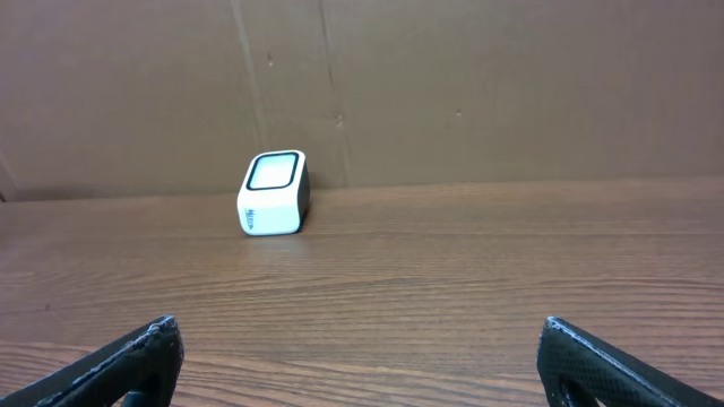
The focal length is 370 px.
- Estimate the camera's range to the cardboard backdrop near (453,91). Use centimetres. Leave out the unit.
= 56.0
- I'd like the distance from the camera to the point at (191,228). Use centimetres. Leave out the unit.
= 59.1
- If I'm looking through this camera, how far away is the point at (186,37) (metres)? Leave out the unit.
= 0.612
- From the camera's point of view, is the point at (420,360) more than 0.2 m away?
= yes
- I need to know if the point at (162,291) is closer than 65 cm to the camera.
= yes
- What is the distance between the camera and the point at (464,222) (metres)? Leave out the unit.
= 0.502
